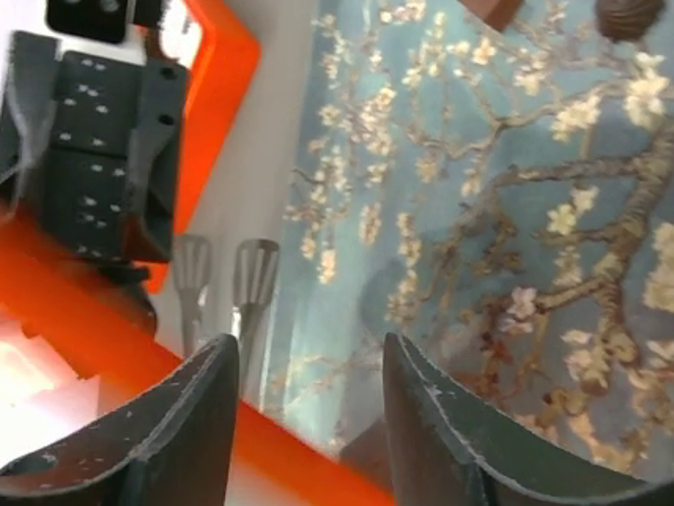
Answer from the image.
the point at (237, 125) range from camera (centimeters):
60.0
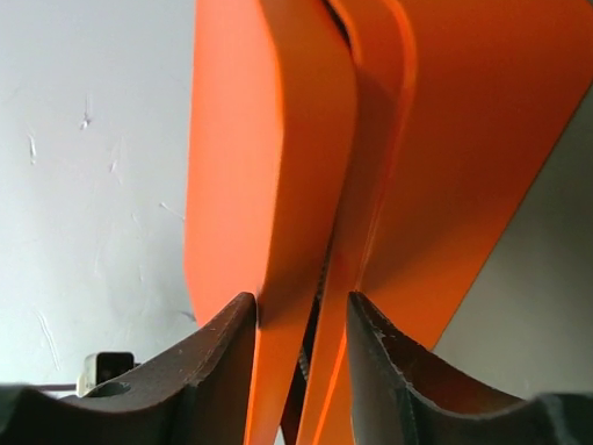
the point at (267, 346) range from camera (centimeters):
15.0
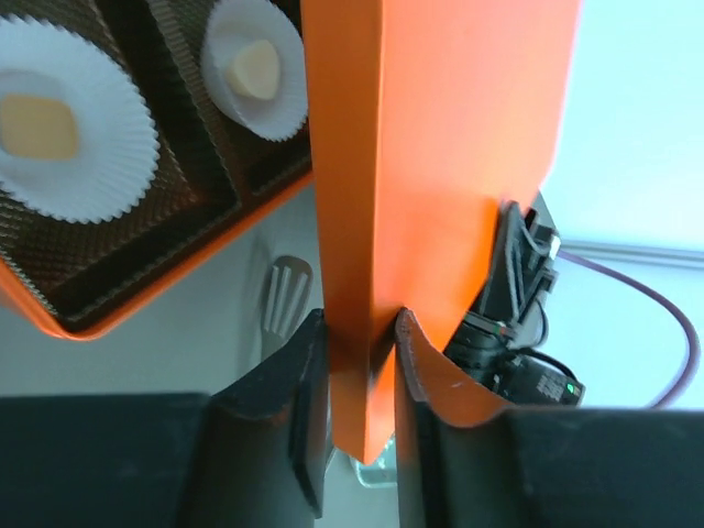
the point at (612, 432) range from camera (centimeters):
3.2
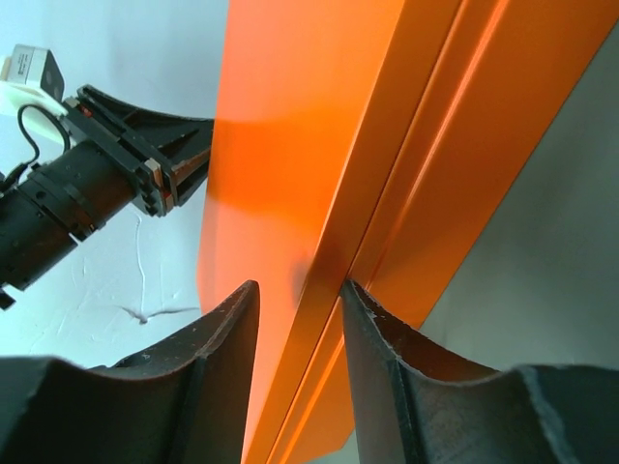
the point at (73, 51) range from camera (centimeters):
38.1
